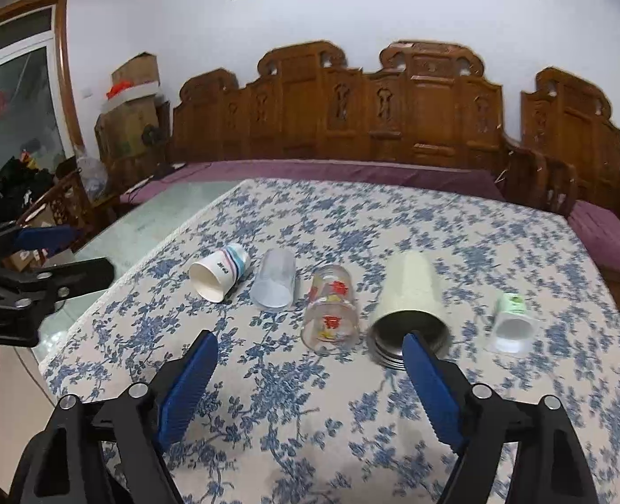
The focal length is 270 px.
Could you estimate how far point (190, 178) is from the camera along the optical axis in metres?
1.44

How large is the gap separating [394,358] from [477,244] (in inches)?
12.46

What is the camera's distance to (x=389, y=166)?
118.3 centimetres

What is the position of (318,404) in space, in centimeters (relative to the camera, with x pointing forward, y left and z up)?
(25.6, -0.8, -16.0)

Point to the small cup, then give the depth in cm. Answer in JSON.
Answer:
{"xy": [510, 322], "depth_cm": 24.5}

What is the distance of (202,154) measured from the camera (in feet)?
5.63

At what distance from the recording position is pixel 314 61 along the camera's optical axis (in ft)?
3.98

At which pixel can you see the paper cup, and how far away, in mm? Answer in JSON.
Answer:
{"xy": [218, 275], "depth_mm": 378}

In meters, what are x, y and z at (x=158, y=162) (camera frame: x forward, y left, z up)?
(1.730, 1.114, 0.673)

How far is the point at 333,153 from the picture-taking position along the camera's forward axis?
1.38 metres

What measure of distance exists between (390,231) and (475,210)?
25.8 centimetres

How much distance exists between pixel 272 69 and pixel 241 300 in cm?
147.6

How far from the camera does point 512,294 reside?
0.28 meters

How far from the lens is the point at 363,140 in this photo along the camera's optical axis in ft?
4.22

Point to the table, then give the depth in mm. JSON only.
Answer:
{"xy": [401, 453], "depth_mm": 198}

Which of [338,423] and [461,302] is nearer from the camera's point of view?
[338,423]

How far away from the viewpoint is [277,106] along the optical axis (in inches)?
55.32

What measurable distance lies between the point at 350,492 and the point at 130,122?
2183 mm

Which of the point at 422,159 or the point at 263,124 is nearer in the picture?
the point at 422,159
